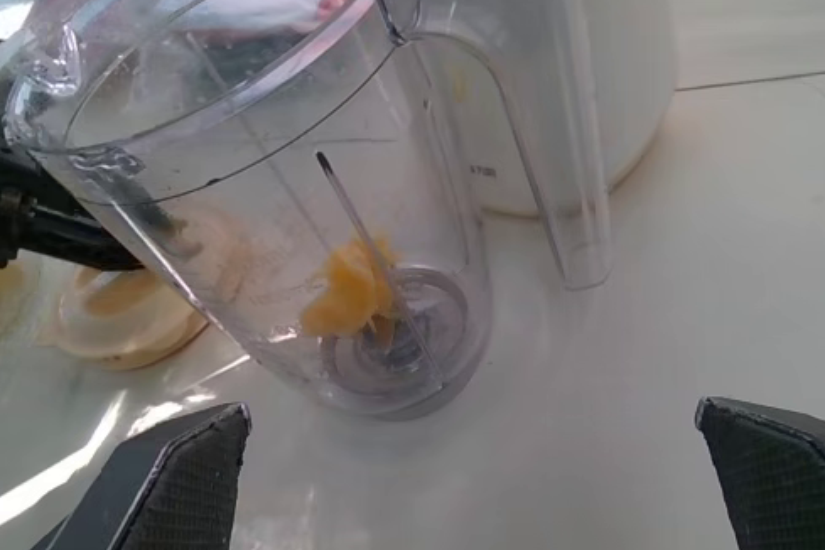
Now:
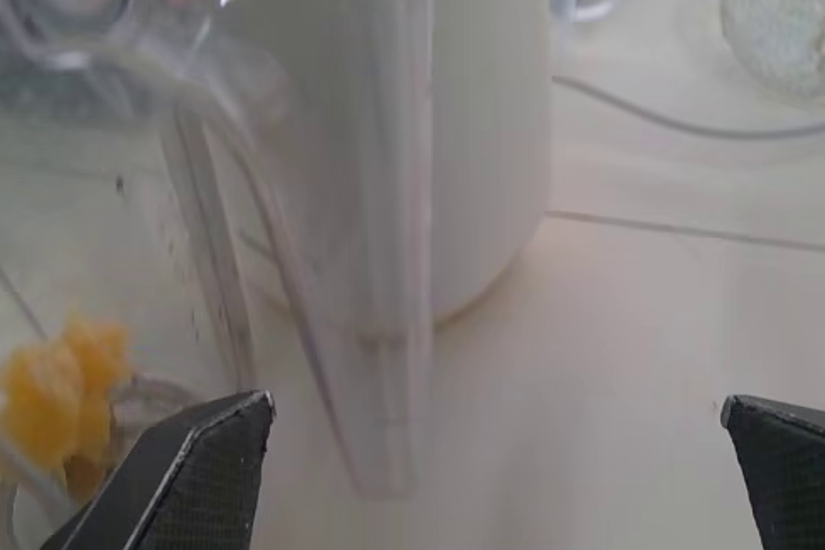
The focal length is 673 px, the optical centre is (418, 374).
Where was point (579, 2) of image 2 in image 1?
out of view
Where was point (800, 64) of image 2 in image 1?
out of view
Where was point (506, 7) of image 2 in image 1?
out of view
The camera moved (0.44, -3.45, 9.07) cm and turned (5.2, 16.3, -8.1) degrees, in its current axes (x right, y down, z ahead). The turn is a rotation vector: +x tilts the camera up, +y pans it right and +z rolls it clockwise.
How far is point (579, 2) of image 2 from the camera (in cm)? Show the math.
In image 1: out of view, so can't triangulate
Depth ≈ 43.5 cm
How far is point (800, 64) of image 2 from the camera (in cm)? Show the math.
In image 1: out of view, so can't triangulate
Depth ≈ 38.5 cm
